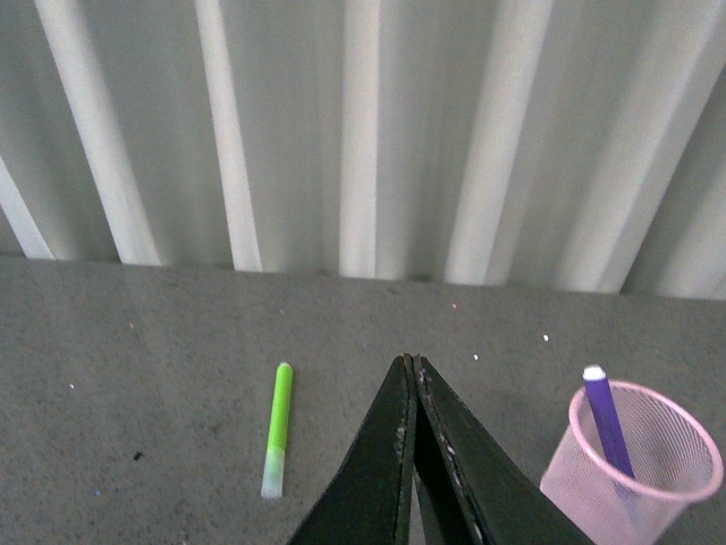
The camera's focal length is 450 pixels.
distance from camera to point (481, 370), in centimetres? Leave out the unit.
47.3
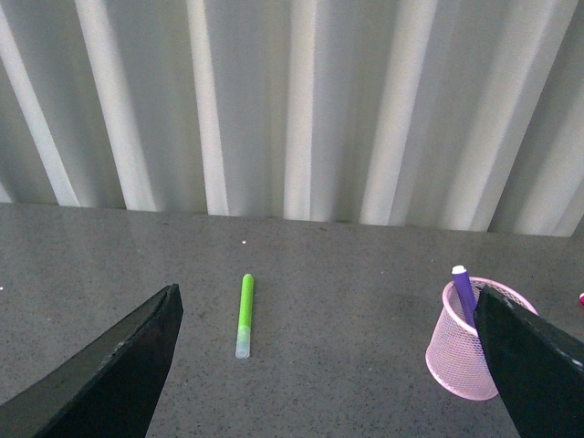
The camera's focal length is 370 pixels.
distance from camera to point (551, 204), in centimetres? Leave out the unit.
64.4
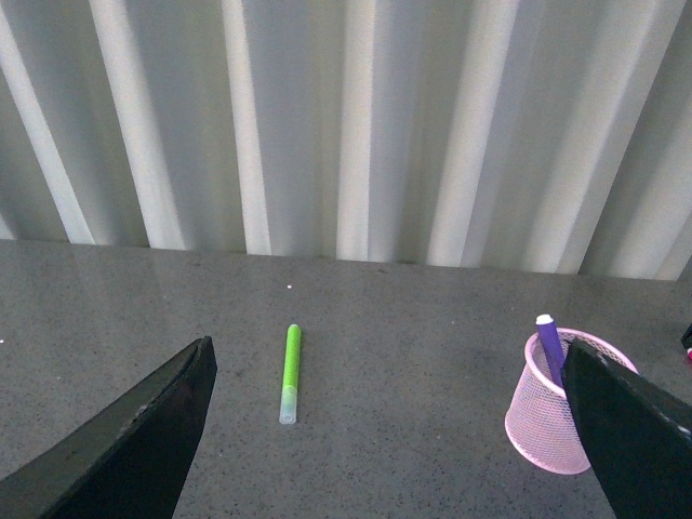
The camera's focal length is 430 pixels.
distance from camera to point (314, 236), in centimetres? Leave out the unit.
70.5
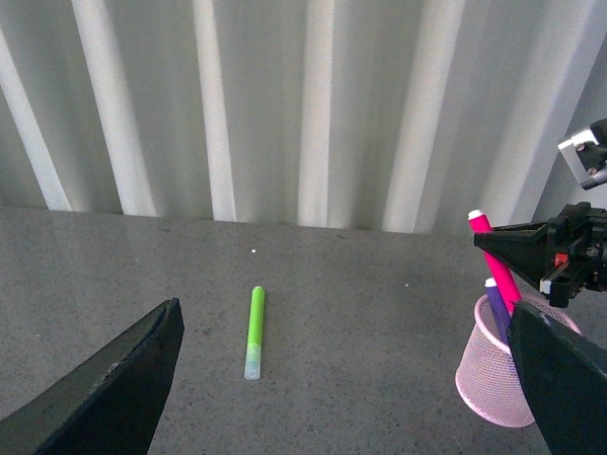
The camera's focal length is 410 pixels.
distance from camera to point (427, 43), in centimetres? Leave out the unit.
52.4
